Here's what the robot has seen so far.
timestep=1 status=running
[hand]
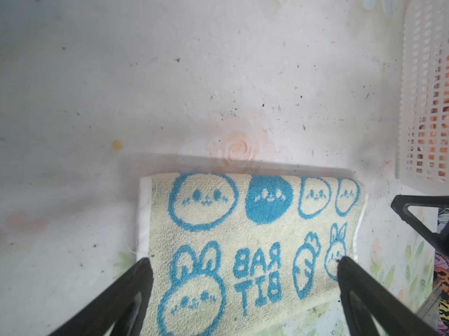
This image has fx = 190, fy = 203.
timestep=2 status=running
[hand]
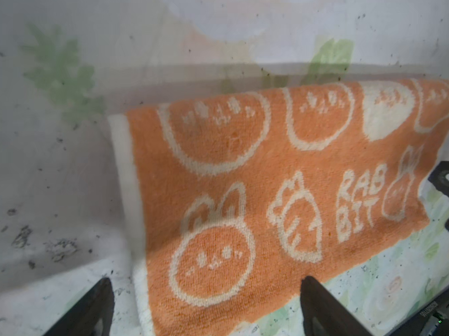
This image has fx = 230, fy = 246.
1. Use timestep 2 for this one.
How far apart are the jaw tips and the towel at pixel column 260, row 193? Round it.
It measures 2 inches.
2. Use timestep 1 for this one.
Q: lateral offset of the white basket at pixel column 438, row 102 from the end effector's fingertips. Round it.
That's 11 inches to the right.
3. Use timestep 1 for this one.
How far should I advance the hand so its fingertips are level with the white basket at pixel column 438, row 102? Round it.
The white basket at pixel column 438, row 102 is 8 inches ahead.
